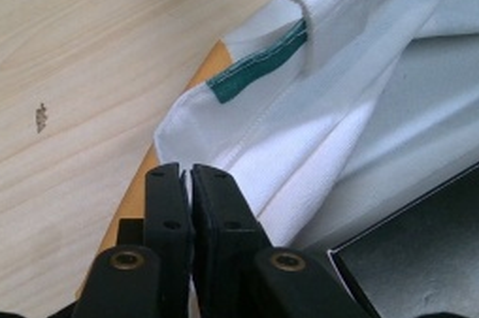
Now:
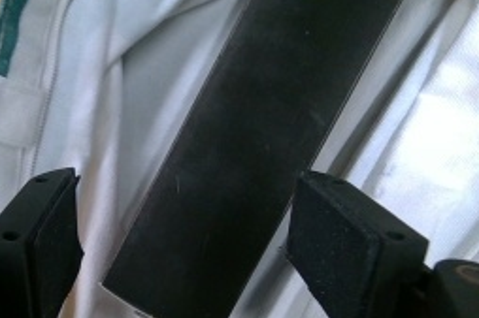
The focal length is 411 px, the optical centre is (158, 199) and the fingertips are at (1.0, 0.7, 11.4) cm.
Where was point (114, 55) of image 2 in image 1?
[420, 35]
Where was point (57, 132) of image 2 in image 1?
[327, 76]
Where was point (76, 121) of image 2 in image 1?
[351, 75]
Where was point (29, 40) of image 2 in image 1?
out of view
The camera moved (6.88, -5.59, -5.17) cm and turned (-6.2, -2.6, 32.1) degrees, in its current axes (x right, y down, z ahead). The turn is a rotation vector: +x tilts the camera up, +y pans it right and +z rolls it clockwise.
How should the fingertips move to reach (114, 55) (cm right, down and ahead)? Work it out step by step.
Same point in image 1: (420, 35)
Lens distortion: small
Corrected for the turn = (420, 35) rotated by (6.2, 2.6, -32.1) degrees = (312, -156)
Parallax in y = -156 - 55 = -211 px
Pixels from centre = -156 - 199 = -355 px
Depth = (focal length · move down - pixels from centre · move ahead) / parallax = (411 · (-5.59) - (-355) · (-5.17)) / (-211) = (-2297.49 - 1835.35) / (-211) = -4132.84 / (-211) = 19.6 cm
Right of the camera = (x - centre x) · depth / focal length = (114 - 158) · 19.6 / 411 = -2.1 cm
Down from the camera = (y - centre y) · depth / focal length = (55 - 199) · 19.6 / 411 = -6.9 cm
From the fingertips = (right, down, depth) - fingertips = (-2.1, -6.9, 19.6) - (1.0, 0.7, 11.4) = (-3.1, -7.6, 8.2) cm
Would the fingertips close on that exact spot? no
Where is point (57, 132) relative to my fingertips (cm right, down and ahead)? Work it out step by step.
Same point in image 1: (327, 76)
Lens distortion: small
Corrected for the turn = (327, 76) rotated by (6.2, 2.6, -32.1) degrees = (247, -57)
Parallax in x = 247 - 57 = 190 px
Pixels from centre = 247 - 158 = 89 px
Depth = (focal length · move right - pixels from centre · move ahead) / parallax = (411 · 6.88 - 89 · (-5.17)) / 190 = (2827.68 - (-460.13)) / 190 = 3287.81 / 190 = 17.3 cm
Right of the camera = (x - centre x) · depth / focal length = (57 - 158) · 17.3 / 411 = -4.3 cm
Down from the camera = (y - centre y) · depth / focal length = (132 - 199) · 17.3 / 411 = -2.8 cm
From the fingertips = (right, down, depth) - fingertips = (-4.3, -2.8, 17.3) - (1.0, 0.7, 11.4) = (-5.3, -3.5, 5.9) cm
Would the fingertips close on that exact spot? no
